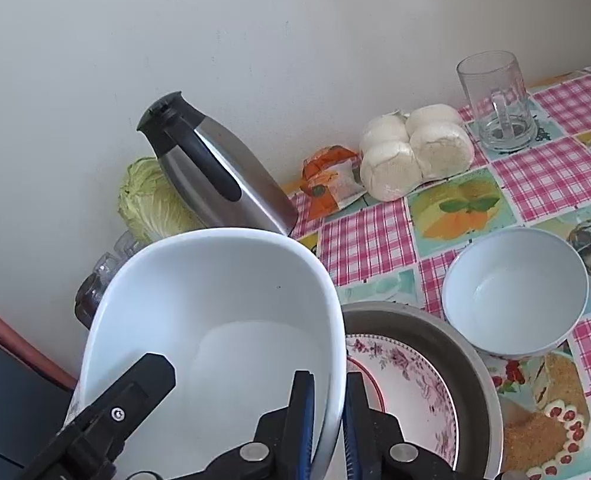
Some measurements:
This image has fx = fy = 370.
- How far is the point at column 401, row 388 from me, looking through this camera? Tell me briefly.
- Estimated at 24.5 centimeters.
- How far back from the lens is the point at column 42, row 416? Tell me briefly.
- Somewhere near 112.6 centimeters.
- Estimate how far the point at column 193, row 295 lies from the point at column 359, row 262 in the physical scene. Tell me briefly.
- ~28.3 centimeters
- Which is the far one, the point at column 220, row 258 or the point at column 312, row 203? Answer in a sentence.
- The farther one is the point at column 312, row 203.
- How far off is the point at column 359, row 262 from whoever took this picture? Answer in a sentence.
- It's roughly 41.9 centimeters from the lens.
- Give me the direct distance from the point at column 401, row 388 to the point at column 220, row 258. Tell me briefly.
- About 17.6 centimeters apart.
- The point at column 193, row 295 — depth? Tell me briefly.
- Close to 16.4 centimeters.
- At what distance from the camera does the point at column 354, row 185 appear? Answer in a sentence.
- It's 49.2 centimeters away.
